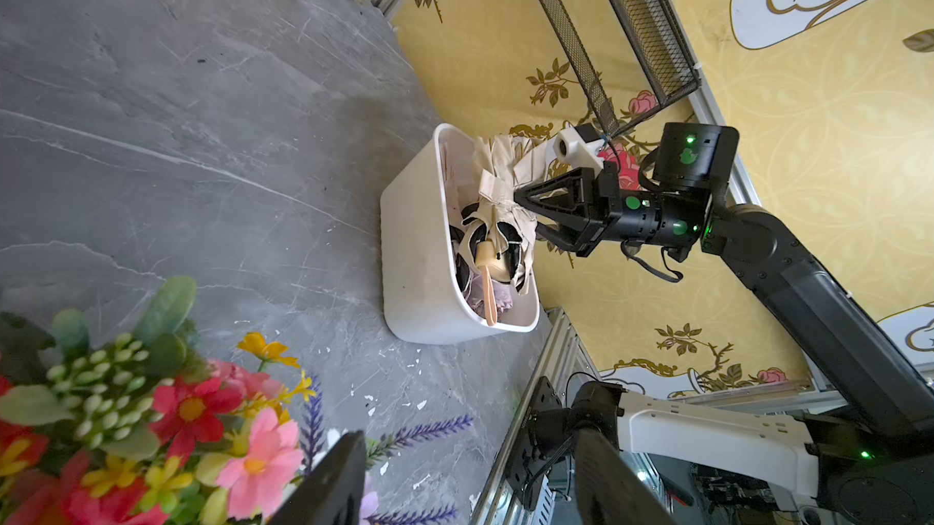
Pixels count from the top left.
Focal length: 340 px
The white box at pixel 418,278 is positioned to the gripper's left.
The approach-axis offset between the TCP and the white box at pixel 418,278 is twenty-six centimetres.
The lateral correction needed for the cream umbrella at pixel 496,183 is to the right.
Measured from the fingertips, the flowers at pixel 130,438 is eleven centimetres away.
